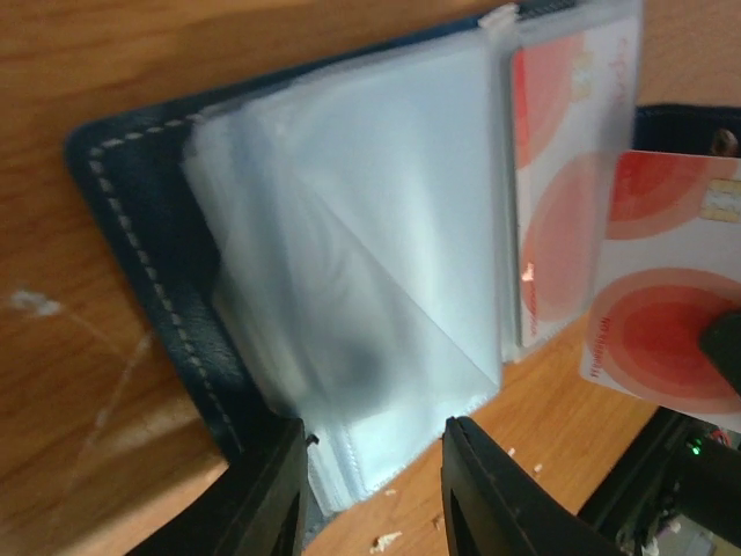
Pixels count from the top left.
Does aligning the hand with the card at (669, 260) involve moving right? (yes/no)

yes

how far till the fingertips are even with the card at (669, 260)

Roughly 1.9 inches ahead of the tips.

